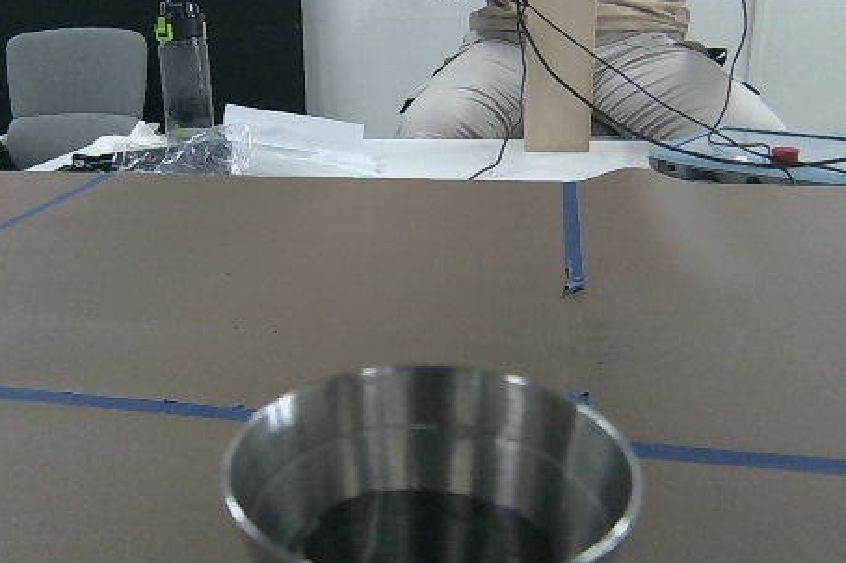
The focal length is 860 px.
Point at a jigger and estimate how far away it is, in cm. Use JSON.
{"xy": [434, 517], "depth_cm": 11.8}
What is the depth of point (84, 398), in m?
0.370
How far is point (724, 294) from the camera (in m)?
0.451
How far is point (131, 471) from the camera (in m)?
0.315
